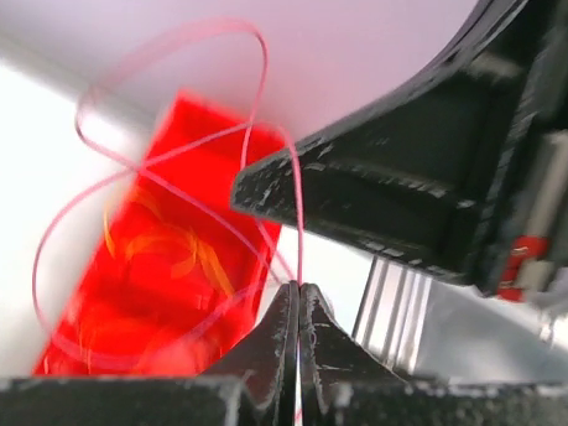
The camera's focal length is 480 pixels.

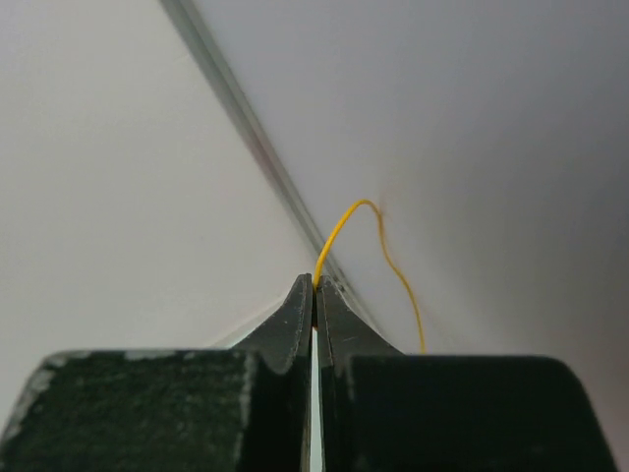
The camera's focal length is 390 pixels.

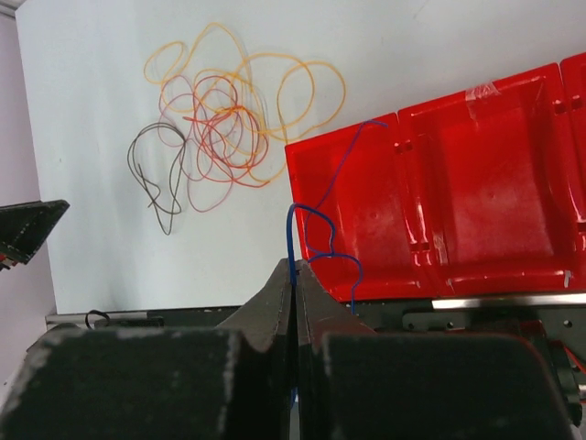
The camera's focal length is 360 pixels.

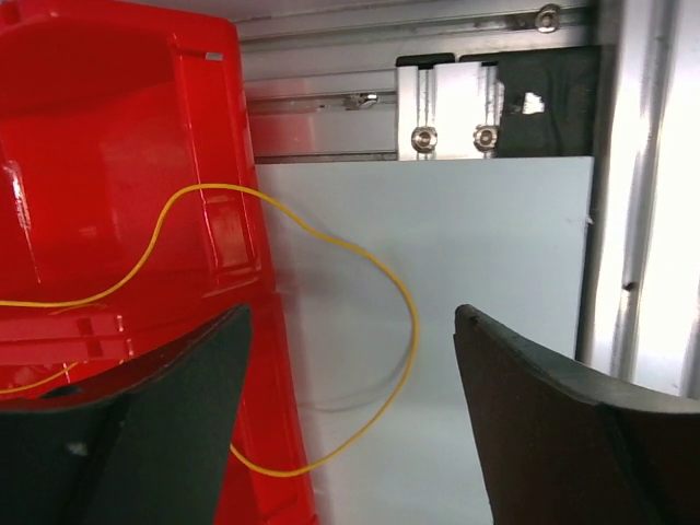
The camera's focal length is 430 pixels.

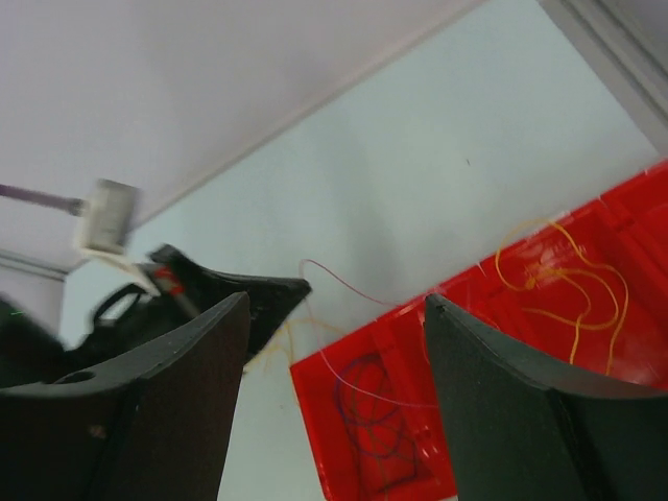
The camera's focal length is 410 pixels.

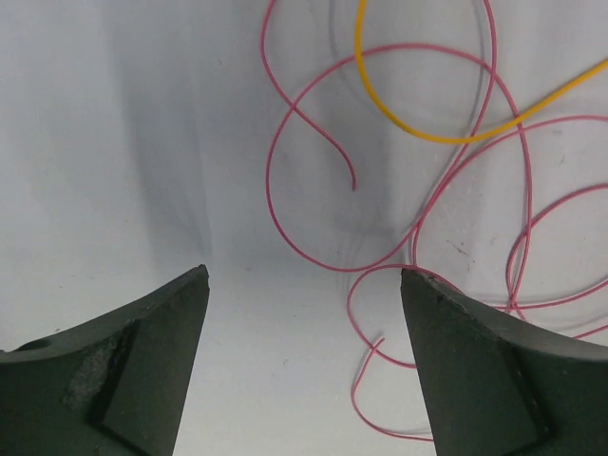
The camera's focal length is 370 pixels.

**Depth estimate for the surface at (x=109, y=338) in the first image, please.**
~50.4 cm

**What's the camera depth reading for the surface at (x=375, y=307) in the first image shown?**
~64.2 cm

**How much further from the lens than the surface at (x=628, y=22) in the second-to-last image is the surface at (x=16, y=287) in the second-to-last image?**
~40.9 cm

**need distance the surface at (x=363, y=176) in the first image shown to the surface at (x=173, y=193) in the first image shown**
~42.9 cm

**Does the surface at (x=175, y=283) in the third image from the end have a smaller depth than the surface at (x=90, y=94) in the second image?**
yes

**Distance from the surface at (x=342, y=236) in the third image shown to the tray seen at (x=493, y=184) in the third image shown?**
~16.9 cm

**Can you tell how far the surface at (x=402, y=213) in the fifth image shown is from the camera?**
~55.4 cm

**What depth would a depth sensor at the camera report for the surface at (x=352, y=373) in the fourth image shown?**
~22.7 cm

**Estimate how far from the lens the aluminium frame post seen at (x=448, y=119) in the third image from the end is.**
~20.8 cm

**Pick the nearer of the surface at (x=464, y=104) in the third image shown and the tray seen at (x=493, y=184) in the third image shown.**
the surface at (x=464, y=104) in the third image shown

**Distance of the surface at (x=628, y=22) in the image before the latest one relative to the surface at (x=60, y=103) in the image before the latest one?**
~79.7 cm

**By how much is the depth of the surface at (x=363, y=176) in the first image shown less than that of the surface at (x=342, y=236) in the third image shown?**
27.1 cm

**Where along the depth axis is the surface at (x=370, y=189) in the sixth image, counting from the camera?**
~14.4 cm

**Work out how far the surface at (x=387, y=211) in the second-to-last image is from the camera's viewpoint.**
~56.7 cm

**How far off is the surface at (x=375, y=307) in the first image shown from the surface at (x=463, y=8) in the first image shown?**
~37.4 cm

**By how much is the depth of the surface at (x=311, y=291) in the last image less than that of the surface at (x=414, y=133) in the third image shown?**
15.0 cm

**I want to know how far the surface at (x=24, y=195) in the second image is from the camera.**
~48.1 cm

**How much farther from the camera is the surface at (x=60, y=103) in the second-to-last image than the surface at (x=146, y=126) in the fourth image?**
39.3 cm

